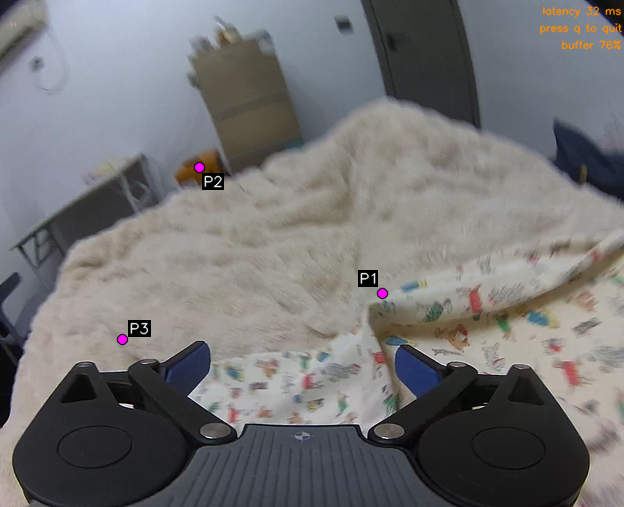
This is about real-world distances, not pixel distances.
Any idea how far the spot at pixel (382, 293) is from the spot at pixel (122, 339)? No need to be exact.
Just about 407mm.

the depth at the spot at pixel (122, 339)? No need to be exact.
Somewhere near 414mm.

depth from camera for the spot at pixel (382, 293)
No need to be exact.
Close to 286mm.

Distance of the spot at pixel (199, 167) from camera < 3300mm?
yes

